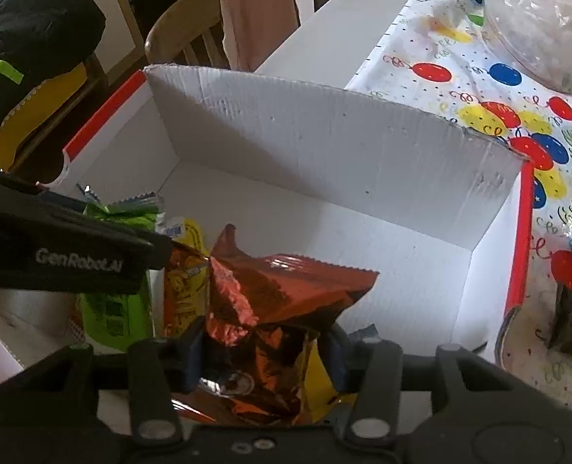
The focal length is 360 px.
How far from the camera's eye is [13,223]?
6.9 centimetres

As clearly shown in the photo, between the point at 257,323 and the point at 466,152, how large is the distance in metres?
0.157

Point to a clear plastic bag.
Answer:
[546, 7]

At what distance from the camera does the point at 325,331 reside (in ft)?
0.376

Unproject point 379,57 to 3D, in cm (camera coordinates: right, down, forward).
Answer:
(11.2, -20.6, 38.6)

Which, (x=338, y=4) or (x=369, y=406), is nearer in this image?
(x=369, y=406)

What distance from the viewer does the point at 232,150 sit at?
28.7cm

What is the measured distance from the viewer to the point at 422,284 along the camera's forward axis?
0.246 m

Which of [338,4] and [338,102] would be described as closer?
[338,102]

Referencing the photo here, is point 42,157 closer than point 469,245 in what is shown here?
No

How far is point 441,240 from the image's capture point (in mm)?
261

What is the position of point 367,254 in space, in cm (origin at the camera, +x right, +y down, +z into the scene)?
(6.0, 1.6, 26.3)

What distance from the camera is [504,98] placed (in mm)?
350

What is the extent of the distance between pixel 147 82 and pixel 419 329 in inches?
10.64

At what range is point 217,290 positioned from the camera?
0.410 feet

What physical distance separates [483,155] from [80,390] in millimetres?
213

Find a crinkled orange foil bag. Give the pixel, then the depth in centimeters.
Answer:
[278,298], 11.7 centimeters

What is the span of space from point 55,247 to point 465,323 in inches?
8.54

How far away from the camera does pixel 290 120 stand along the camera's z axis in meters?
0.237
